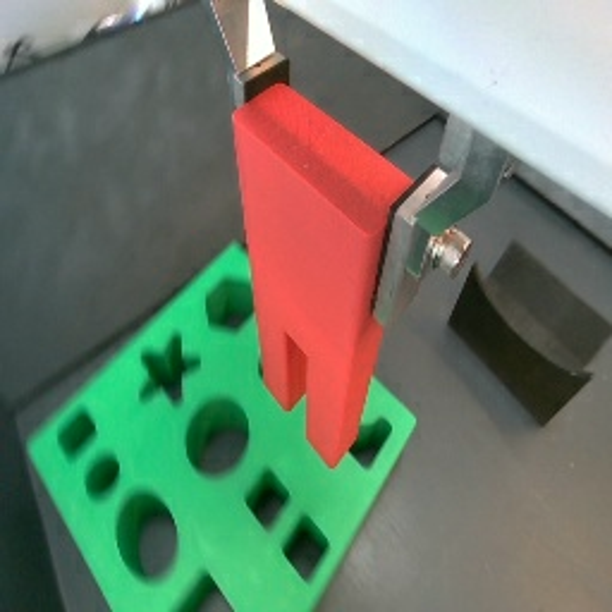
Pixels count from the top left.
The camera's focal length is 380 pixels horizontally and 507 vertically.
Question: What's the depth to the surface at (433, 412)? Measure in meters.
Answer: Approx. 0.37 m

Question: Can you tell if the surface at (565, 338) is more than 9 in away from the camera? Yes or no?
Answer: Yes

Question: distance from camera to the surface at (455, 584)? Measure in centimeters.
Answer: Approx. 30 cm

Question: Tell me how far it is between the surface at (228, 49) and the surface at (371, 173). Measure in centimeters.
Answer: Approx. 6 cm

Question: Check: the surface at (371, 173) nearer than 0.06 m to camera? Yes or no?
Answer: No

